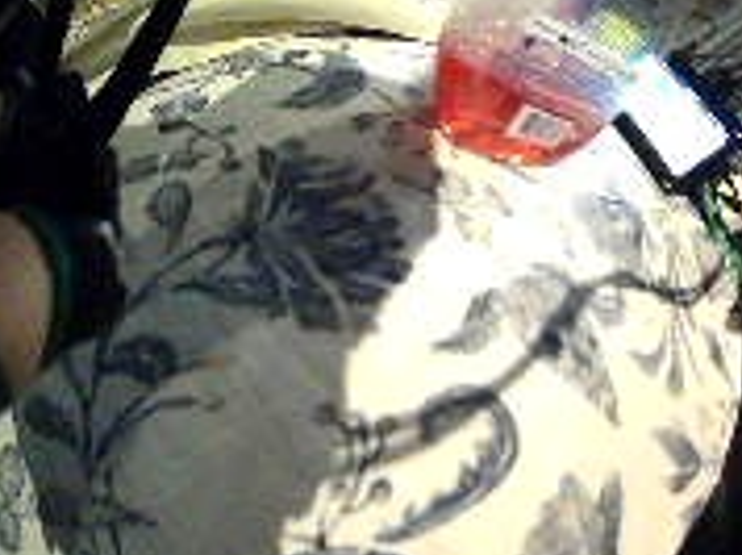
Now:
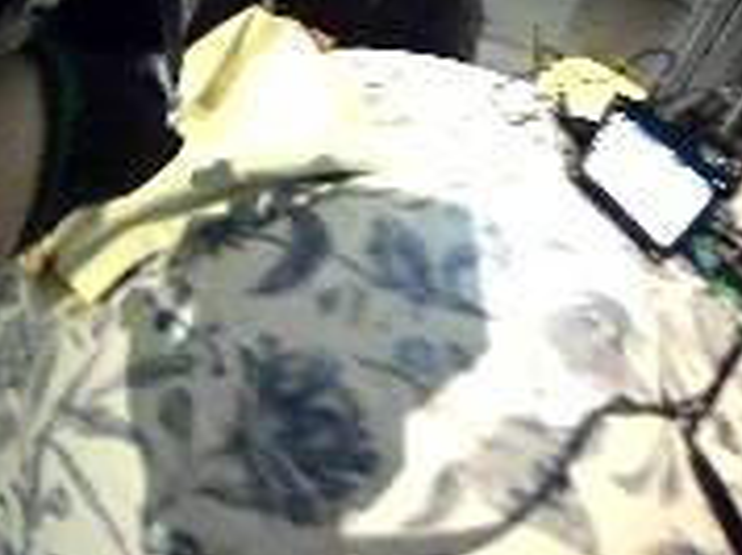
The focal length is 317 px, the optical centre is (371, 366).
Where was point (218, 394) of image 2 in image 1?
[227, 188]
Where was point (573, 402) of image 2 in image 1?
[597, 268]
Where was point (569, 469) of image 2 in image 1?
[594, 330]
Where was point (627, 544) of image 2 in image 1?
[641, 420]
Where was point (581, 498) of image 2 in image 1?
[604, 362]
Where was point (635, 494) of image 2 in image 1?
[647, 375]
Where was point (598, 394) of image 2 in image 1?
[617, 271]
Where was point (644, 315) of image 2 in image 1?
[654, 227]
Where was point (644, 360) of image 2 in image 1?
[654, 262]
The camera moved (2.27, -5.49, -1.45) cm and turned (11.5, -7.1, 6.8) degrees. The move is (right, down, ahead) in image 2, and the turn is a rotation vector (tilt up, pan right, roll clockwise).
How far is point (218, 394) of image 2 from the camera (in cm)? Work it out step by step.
In image 1: (227, 188)
Lens distortion: too large to triangulate
Estimated depth ≈ 14.1 cm
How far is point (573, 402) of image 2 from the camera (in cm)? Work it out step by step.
In image 1: (597, 268)
Lens distortion: too large to triangulate
Estimated depth ≈ 14.2 cm
